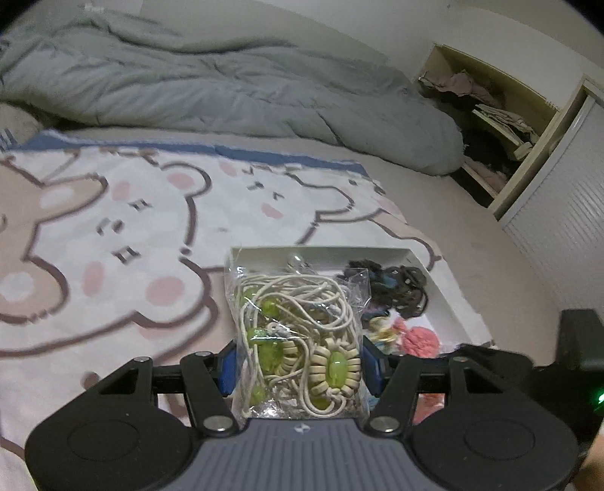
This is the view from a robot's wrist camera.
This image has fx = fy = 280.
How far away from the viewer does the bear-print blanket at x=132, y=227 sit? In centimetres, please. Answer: 33.5
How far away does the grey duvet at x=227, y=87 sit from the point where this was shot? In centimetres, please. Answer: 62.0
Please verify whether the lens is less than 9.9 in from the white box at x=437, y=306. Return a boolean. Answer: False
